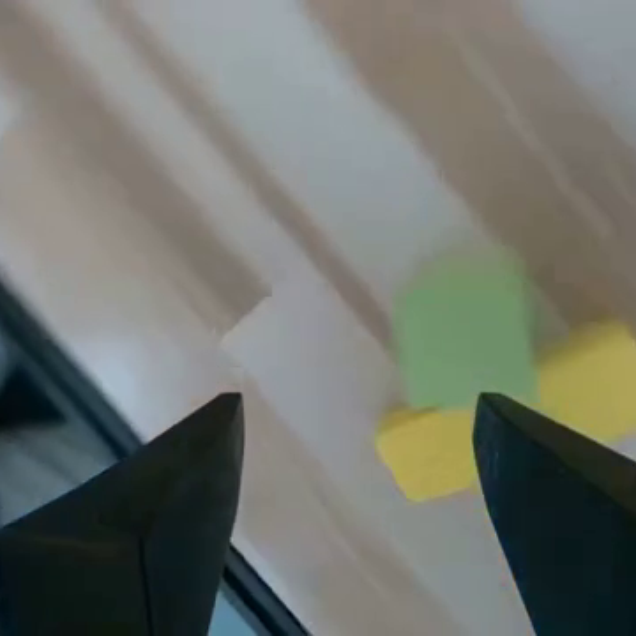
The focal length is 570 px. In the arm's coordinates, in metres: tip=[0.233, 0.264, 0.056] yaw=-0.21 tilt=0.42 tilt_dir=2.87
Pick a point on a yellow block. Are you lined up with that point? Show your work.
Yellow block: pixel (583, 393)
Spot straight below the gripper: (431, 321)
Offset right in the picture ≈ 0.041 m
Offset up in the picture ≈ -0.009 m
Picture right, in the arm's axes = (cos(yaw), sin(yaw)) = (cos(-0.21), sin(-0.21)) = (0.978, -0.208)
Picture up, in the arm's axes = (-sin(yaw), cos(yaw)) = (0.208, 0.978)
Move = offset right × picture right + offset up × picture up = 0.041 × (0.978, -0.208) + (-0.009) × (0.208, 0.978) = (0.038, -0.017) m
New position = tip + move = (0.233, 0.264) + (0.038, -0.017) = (0.271, 0.247) m
Distance to move = √(0.038² + (-0.017)²) = 0.042 m
Lined up (within 0.02 m)? 0.042 ≥ 0.02, so no
